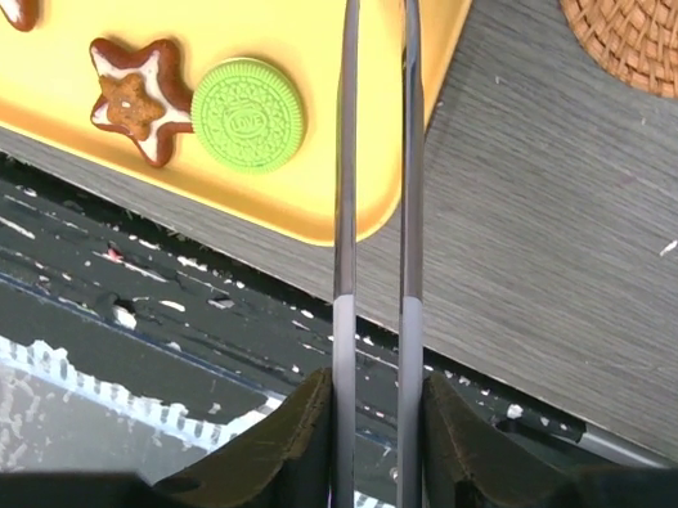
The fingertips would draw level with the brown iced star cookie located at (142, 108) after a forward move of 4.8 inches.
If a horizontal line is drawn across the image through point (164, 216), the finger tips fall below it.
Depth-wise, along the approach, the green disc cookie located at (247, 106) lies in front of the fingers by 4.8 inches.
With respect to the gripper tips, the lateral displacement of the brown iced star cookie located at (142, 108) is 3.7 inches left.
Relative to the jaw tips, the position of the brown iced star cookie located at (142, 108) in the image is higher.
